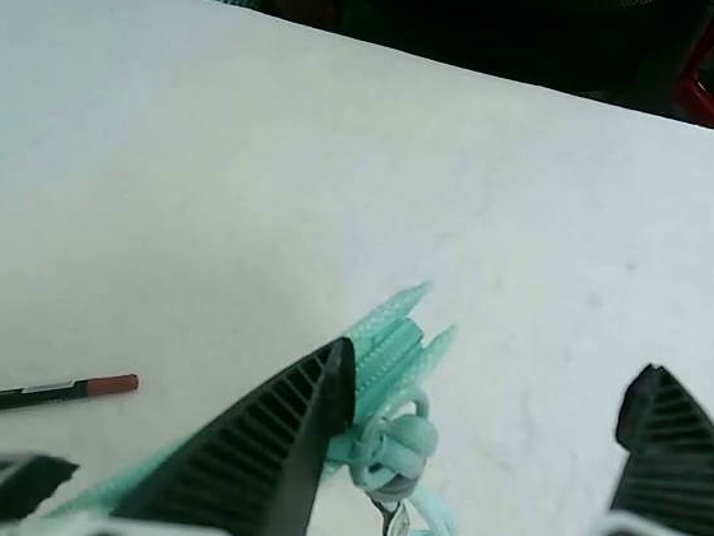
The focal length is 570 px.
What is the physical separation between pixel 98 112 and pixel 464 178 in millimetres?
241

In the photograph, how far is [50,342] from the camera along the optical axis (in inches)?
13.08

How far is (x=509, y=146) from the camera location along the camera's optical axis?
14.53 inches

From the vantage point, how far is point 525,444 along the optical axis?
306 millimetres

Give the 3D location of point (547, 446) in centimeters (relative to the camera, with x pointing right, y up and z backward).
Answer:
(10.3, -9.6, -30.6)

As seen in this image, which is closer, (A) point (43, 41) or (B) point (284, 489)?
(B) point (284, 489)

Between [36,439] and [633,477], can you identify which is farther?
[36,439]

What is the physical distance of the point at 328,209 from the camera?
0.357 m

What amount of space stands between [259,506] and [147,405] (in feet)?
0.834

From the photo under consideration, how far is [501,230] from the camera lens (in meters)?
0.349

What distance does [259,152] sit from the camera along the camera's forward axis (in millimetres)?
372

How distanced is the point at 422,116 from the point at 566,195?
4.18 inches

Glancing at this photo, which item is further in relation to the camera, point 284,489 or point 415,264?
point 415,264

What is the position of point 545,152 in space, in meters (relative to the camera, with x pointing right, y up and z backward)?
(0.121, 0.075, -0.367)

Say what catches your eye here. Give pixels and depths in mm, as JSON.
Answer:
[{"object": "pouch", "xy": [393, 342], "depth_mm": 161}]

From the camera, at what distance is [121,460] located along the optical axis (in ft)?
1.013

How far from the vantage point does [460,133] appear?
0.374 metres

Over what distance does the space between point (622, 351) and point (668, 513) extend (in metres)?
0.263
